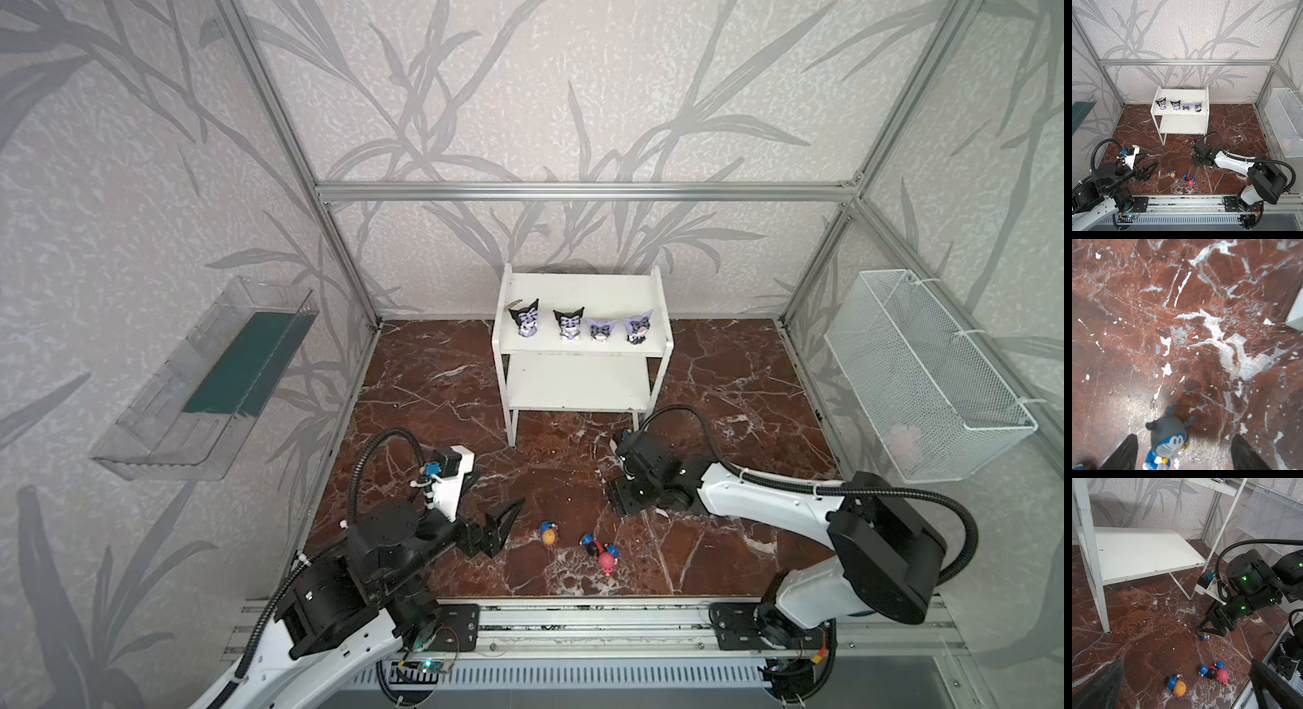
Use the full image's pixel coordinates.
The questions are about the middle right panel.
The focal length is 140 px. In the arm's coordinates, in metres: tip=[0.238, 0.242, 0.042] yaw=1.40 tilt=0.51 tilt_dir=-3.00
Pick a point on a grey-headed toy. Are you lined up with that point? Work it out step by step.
Grey-headed toy: at (1167, 437)
Going straight down, the gripper lands at: (1182, 434)
Gap right in the picture ≈ -0.010 m
Gap up in the picture ≈ 0.000 m
Picture right, in the arm's axes = (cos(yaw), sin(yaw)) = (cos(1.40), sin(1.40)) = (0.170, 0.985)
Picture up, in the arm's axes = (-sin(yaw), cos(yaw)) = (-0.985, 0.170)
Move = gap right × picture right + gap up × picture up = -0.010 × (0.170, 0.985) + 0.000 × (-0.985, 0.170) = (-0.002, -0.010) m
Goal = tip + move = (0.238, 0.242) + (-0.002, -0.010) = (0.236, 0.232) m
Distance to move = √((-0.002)² + (-0.010)²) = 0.010 m
Lined up (within 0.02 m)? 0.010 < 0.02, so yes
